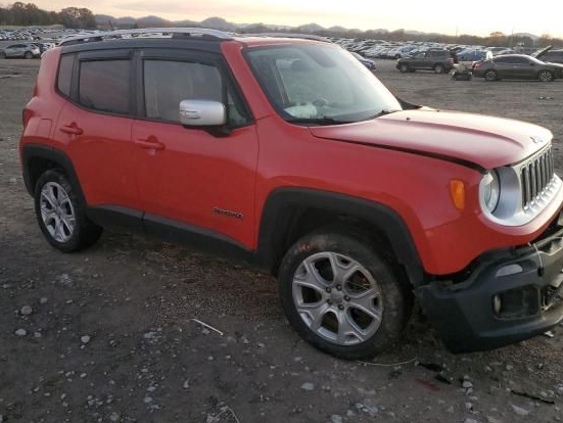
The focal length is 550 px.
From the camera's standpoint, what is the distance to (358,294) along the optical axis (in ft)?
10.9

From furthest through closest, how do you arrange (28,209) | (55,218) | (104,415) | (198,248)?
(28,209)
(55,218)
(198,248)
(104,415)

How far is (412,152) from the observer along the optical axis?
298 cm

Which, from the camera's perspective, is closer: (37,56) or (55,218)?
(55,218)

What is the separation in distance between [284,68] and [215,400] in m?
2.25

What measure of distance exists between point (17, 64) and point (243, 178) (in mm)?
41914

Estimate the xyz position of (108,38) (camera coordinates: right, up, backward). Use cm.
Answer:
(-147, 148, -465)

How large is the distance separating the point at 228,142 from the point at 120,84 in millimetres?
1315

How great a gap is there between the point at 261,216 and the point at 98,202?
1801mm

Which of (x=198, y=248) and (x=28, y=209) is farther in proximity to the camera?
(x=28, y=209)

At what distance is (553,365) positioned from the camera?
11.2 ft

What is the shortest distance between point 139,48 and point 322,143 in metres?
1.87

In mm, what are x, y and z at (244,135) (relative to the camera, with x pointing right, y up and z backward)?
(-238, 493, -3551)

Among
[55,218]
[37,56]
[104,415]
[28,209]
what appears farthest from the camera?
[37,56]

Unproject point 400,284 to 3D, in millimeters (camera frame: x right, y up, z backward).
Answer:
(680, -418, -3175)

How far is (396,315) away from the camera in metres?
3.19

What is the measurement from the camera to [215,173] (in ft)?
12.1

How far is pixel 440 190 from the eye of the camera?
9.37 ft

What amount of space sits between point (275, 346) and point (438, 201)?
148 centimetres

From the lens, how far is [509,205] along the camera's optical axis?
10.0ft

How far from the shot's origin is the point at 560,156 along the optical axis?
931 cm

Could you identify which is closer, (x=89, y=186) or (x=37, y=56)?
(x=89, y=186)

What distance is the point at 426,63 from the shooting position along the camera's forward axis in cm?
3675
